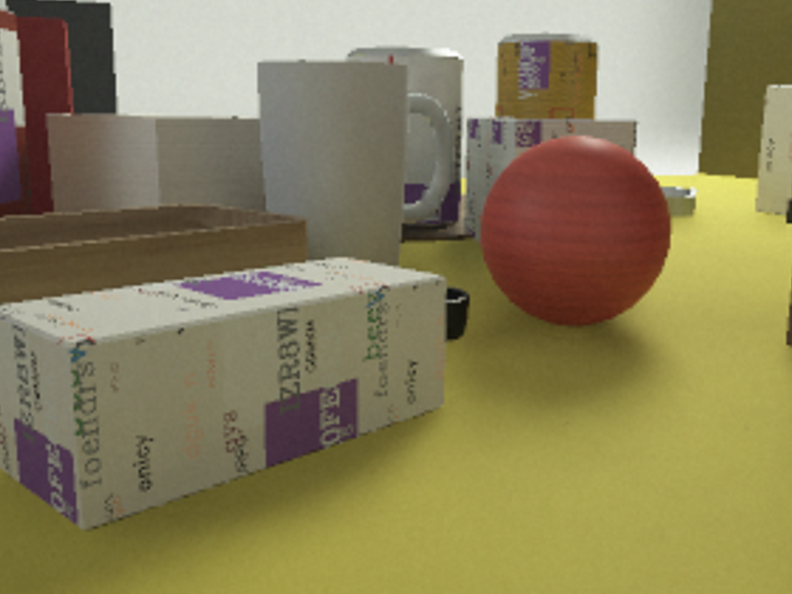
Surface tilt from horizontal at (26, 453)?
90°
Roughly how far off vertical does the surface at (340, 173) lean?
3°
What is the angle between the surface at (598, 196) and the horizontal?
62°
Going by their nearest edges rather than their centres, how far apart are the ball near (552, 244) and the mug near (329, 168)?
9 centimetres
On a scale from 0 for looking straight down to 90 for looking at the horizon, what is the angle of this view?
78°
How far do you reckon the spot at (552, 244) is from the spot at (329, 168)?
14 centimetres
